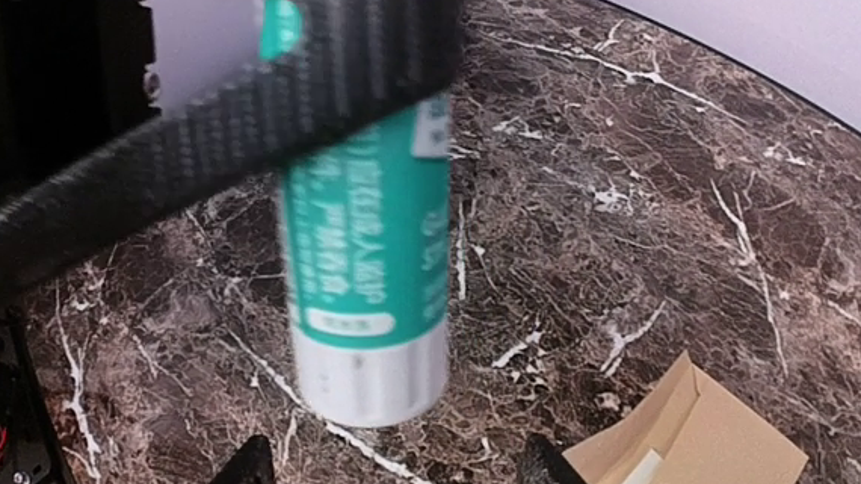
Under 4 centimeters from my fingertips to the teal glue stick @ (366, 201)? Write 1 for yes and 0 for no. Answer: 0
